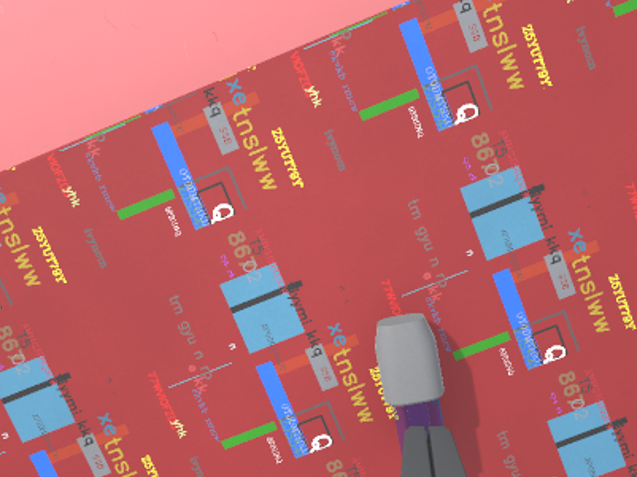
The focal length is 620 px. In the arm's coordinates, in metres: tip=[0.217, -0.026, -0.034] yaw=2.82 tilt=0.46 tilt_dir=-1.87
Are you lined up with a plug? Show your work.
Plug: pixel (410, 371)
Going straight down, the gripper lands at: (418, 405)
Offset right in the image ≈ -0.002 m
Offset up in the image ≈ 0.009 m
Image right, in the arm's axes = (cos(yaw), sin(yaw)) = (cos(2.82), sin(2.82)) = (-0.949, 0.316)
Image up, in the arm's axes = (-sin(yaw), cos(yaw)) = (-0.316, -0.949)
Move = offset right · image right + offset up · image up = -0.002 · (-0.949, 0.316) + 0.009 · (-0.316, -0.949) = (-0.001, -0.009) m
New position = tip + move = (0.217, -0.026) + (-0.001, -0.009) = (0.216, -0.035) m
Distance to move = √((-0.001)² + (-0.009)²) = 0.009 m
Lined up (within 0.02 m)? 0.009 < 0.02, so yes
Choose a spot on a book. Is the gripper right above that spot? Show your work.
Book: pixel (453, 183)
Going straight down, the gripper lands at: (418, 405)
Offset right in the image ≈ 0.010 m
Offset up in the image ≈ 0.053 m
Image right, in the arm's axes = (cos(yaw), sin(yaw)) = (cos(2.82), sin(2.82)) = (-0.949, 0.316)
Image up, in the arm's axes = (-sin(yaw), cos(yaw)) = (-0.316, -0.949)
Move = offset right · image right + offset up · image up = 0.010 · (-0.949, 0.316) + 0.053 · (-0.316, -0.949) = (-0.026, -0.047) m
New position = tip + move = (0.217, -0.026) + (-0.026, -0.047) = (0.191, -0.073) m
Distance to move = √((-0.026)² + (-0.047)²) = 0.054 m
Lined up (within 0.02 m)? 0.054 ≥ 0.02, so no
